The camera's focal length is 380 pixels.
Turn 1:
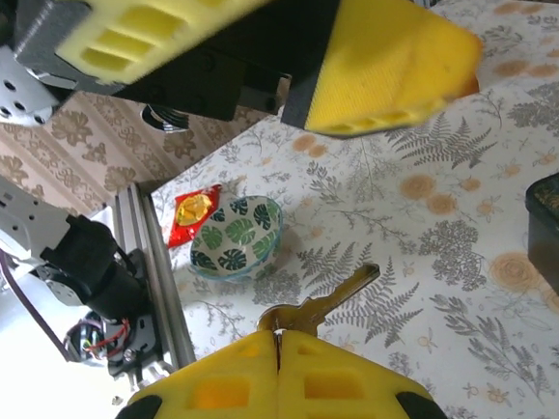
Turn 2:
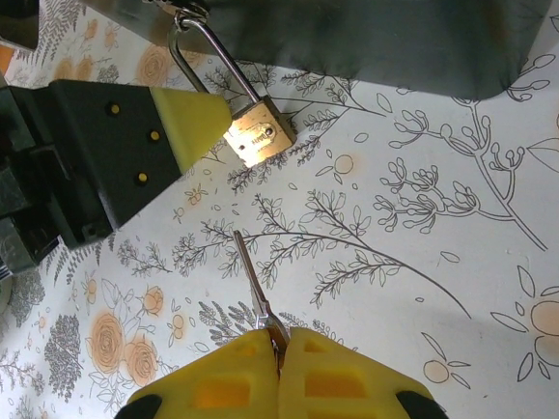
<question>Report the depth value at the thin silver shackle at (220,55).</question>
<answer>166 mm</answer>
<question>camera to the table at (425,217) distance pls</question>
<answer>146 mm</answer>
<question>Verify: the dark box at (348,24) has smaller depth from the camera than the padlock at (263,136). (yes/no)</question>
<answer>yes</answer>
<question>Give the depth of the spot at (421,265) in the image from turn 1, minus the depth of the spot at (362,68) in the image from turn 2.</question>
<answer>229 mm</answer>
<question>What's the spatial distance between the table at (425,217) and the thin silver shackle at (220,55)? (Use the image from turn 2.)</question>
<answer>111 mm</answer>
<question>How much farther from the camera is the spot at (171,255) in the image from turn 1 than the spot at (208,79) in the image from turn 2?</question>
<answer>328 mm</answer>
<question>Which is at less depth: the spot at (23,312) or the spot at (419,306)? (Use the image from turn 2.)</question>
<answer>the spot at (419,306)</answer>
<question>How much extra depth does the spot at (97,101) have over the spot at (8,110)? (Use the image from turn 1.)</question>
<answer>449 mm</answer>
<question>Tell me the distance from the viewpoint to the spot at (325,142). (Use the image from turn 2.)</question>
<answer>176 mm</answer>
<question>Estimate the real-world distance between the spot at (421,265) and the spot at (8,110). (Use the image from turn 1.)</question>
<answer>360 mm</answer>
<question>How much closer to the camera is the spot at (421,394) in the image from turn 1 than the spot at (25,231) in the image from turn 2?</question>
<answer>73 mm</answer>
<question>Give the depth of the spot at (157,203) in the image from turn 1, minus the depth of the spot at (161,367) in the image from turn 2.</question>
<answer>454 mm</answer>
